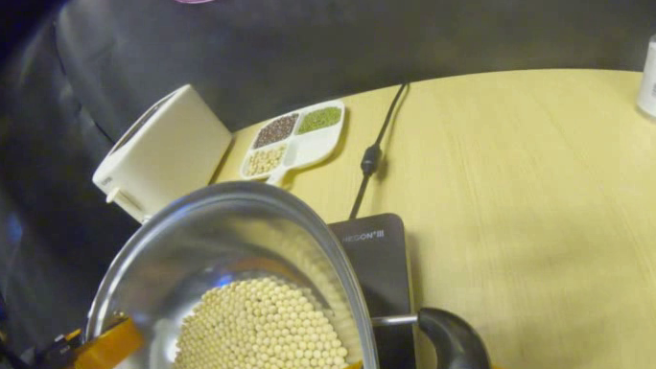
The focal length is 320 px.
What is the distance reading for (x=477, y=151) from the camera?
32.0 centimetres

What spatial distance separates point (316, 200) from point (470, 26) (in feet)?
1.219

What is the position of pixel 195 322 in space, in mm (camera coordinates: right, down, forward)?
(-138, 136, 249)

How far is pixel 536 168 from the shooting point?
0.269m

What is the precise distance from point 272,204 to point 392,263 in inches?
3.74

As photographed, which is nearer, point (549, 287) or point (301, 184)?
point (549, 287)

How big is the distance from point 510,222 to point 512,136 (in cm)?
14.2

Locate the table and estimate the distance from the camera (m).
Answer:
[621,225], 0.181 m

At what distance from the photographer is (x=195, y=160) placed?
1.543 feet

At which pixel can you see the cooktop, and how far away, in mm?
(377, 252), 215 mm

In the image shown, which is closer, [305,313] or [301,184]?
[305,313]

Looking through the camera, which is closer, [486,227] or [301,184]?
[486,227]

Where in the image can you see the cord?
(375, 148)

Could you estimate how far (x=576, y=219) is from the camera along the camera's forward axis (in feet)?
0.686

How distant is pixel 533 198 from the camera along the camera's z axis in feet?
0.805

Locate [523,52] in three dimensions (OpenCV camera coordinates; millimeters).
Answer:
(288, -269, 389)

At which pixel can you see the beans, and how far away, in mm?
(251, 348), 203 mm

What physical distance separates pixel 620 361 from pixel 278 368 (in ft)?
0.851

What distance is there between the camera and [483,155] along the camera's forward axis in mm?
311

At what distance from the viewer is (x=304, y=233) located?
168mm

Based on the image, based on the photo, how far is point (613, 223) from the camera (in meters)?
0.187
